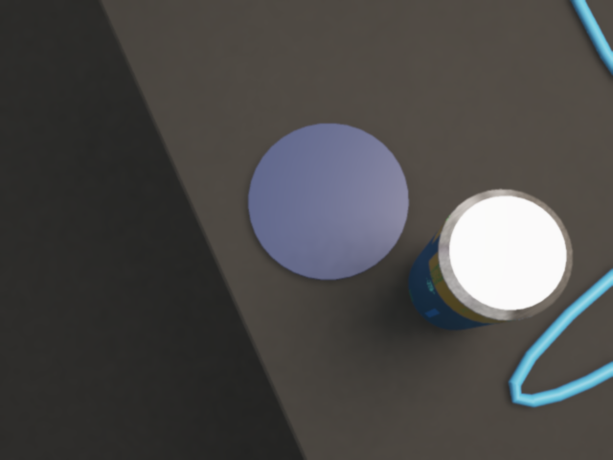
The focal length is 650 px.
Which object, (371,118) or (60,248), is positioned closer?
(371,118)

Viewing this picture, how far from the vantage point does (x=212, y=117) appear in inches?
16.46

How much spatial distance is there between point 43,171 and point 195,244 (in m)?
0.291

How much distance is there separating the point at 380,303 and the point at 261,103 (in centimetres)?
14.7

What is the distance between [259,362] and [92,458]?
0.294m

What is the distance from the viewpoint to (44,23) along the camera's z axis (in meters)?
1.146

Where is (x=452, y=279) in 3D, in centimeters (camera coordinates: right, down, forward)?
(5.8, 2.0, 26.0)

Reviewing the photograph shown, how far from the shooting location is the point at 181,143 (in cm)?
41.6

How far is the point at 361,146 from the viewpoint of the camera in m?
0.405

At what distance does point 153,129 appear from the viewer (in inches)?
43.24

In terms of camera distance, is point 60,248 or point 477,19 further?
point 60,248

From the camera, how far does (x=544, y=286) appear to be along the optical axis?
0.255 meters

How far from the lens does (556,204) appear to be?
1.298 feet

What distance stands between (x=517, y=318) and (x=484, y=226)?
1.51 inches

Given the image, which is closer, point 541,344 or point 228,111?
point 541,344

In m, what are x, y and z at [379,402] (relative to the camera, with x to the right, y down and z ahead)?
(0.043, 0.100, 0.380)

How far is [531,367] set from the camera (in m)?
0.374

